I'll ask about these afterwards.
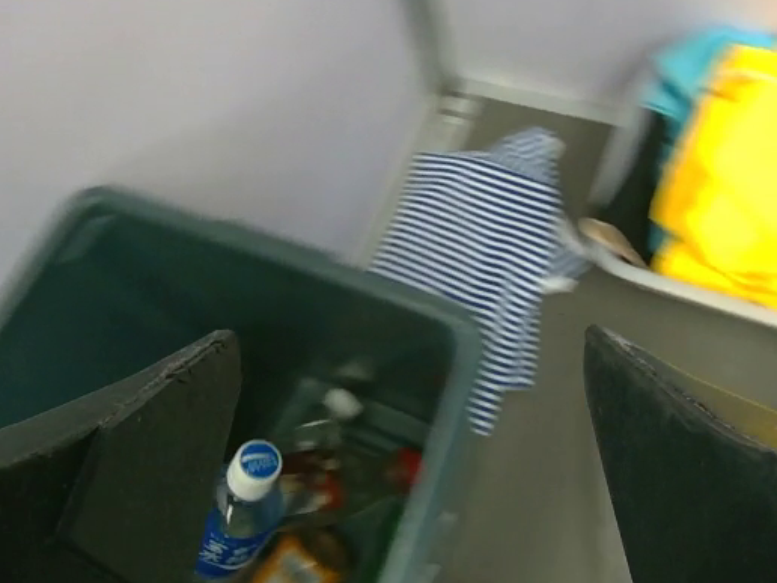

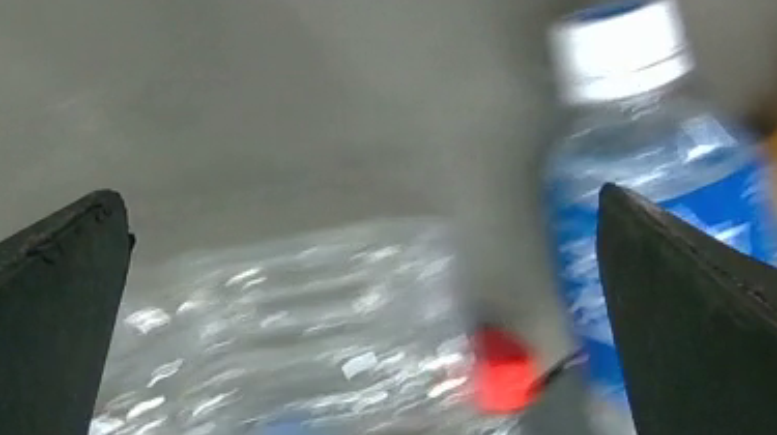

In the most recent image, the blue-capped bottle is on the right.
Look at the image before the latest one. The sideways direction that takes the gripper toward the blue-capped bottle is left.
